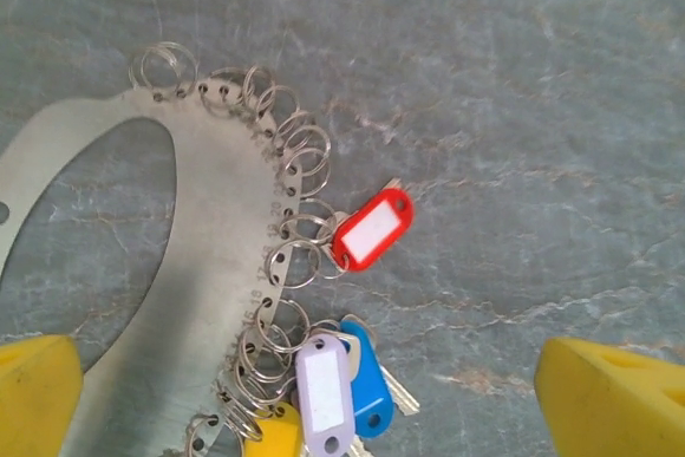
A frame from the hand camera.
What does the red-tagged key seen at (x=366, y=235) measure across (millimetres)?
About 21 millimetres.

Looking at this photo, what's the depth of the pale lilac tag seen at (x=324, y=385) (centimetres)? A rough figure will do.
About 18 centimetres.

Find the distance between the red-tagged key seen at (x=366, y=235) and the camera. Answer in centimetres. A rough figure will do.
About 21 centimetres.

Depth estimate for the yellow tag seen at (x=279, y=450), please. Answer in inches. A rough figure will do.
About 7 inches.

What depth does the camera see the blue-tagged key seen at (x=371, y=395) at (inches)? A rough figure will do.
About 8 inches.

